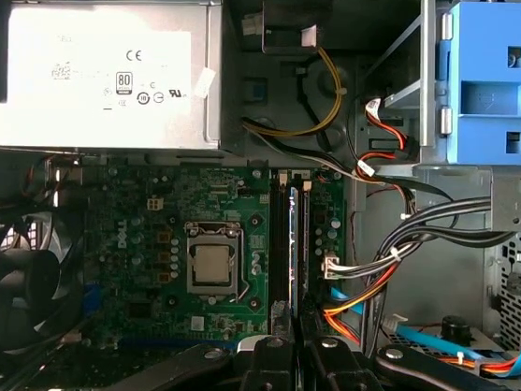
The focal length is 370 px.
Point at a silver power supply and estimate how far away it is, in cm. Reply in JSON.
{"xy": [95, 76], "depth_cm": 19.5}
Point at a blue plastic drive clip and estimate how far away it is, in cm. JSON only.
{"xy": [494, 83], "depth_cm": 18.4}
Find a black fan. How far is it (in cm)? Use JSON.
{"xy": [26, 294], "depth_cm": 22.7}
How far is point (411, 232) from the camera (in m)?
0.28
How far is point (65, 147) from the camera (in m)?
0.20
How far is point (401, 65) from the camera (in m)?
0.24
